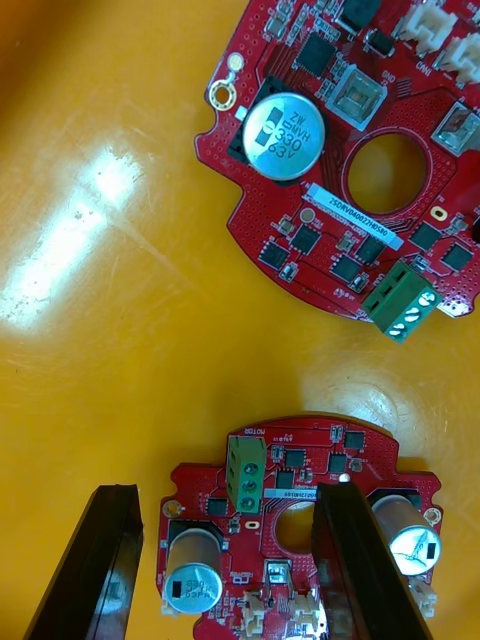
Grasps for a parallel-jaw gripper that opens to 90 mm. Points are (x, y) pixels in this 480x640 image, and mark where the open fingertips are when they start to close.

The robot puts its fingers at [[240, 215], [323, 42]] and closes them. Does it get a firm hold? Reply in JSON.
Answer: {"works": true}

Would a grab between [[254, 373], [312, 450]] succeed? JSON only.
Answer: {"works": false, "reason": "misses"}

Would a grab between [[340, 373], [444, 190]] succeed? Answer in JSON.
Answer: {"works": true}

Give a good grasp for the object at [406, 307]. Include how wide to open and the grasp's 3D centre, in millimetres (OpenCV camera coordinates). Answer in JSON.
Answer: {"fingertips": [[347, 267], [440, 321]], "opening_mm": 30, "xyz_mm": [43, -4, 102]}

